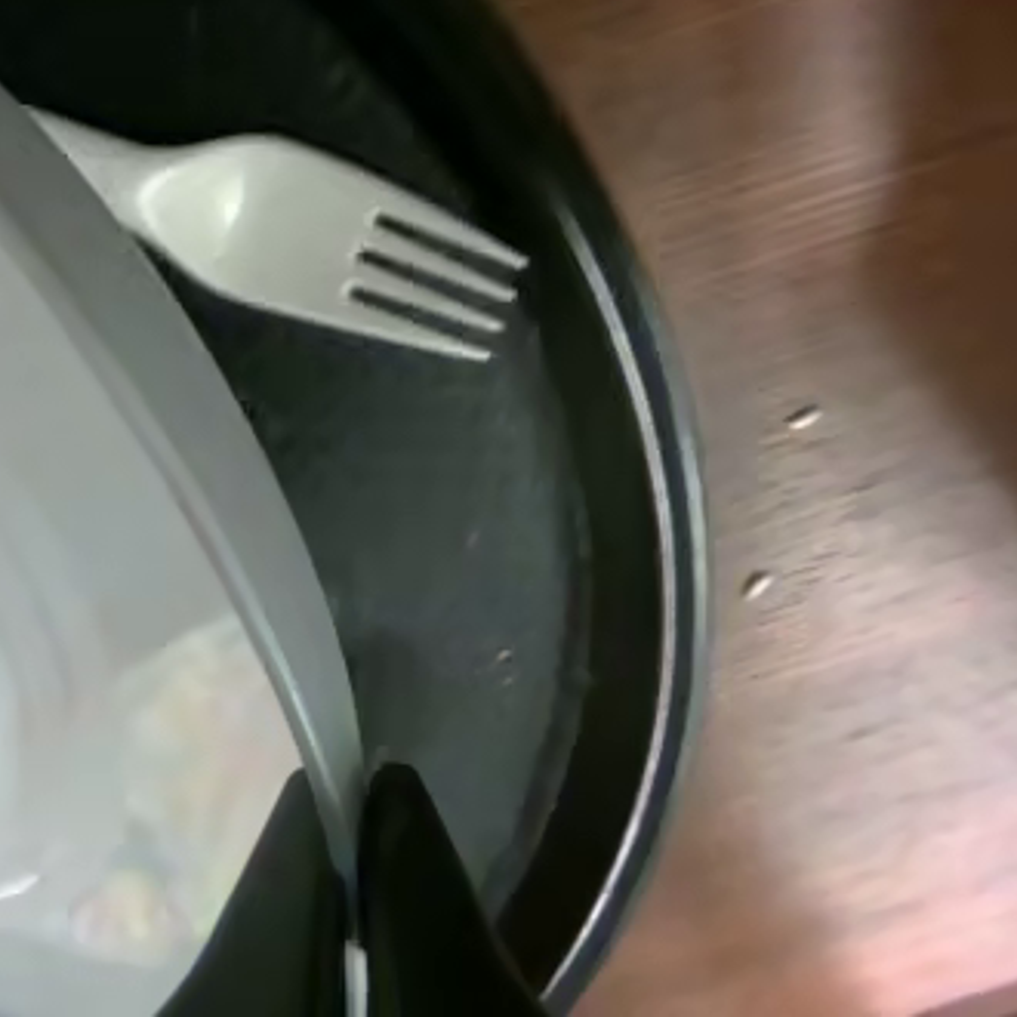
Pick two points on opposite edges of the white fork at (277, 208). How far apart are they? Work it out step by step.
Actual span ≈ 2.6 cm
Opposite edges: (241, 301), (302, 146)
Apparent span = sqrt((302 - 241)^2 + (301 - 146)^2) = 167 px
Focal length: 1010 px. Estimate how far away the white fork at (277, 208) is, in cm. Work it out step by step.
Distance from the camera = focal length * actual span / apparent span = 1010 * 2.6 / 167 = 15.7 cm
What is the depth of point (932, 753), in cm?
22.6
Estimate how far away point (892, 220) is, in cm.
17.4
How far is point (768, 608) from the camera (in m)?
0.204
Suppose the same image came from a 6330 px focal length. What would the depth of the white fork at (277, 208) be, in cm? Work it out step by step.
Distance from the camera = focal length * actual span / apparent span = 6330 * 2.6 / 167 = 98.6 cm
